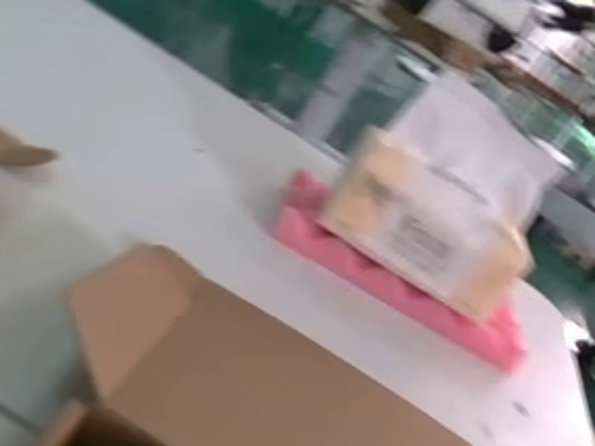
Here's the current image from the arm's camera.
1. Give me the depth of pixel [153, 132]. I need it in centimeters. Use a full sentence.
The estimated depth of pixel [153, 132] from the camera is 70.2 centimeters.
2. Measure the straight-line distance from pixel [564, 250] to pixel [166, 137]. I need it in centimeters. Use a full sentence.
distance from pixel [564, 250] to pixel [166, 137] is roughly 282.2 centimeters
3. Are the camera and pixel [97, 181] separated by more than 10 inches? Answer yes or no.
Yes
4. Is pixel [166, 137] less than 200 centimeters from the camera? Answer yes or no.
Yes
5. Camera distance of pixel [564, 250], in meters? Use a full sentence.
Relative to the camera, pixel [564, 250] sits at a depth of 3.267 meters.
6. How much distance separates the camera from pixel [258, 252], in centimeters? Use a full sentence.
Pixel [258, 252] lies at roughly 62.4 centimeters from the camera.
